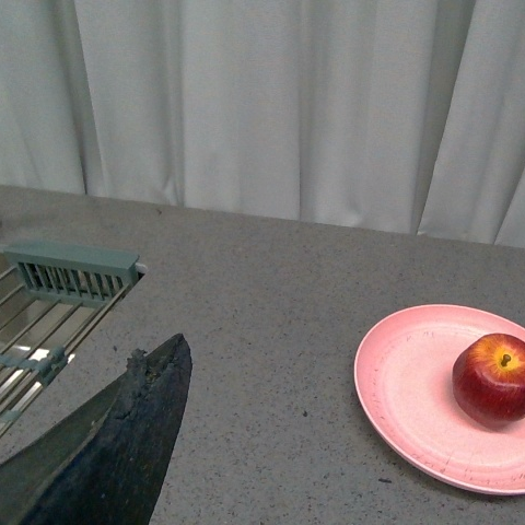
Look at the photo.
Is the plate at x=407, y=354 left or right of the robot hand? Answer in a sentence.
I'm going with right.

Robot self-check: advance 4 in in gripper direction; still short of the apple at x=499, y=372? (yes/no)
yes

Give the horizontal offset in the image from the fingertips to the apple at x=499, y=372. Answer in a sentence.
My estimate is 5.5 in right.

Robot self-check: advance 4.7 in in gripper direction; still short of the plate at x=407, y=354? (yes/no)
yes

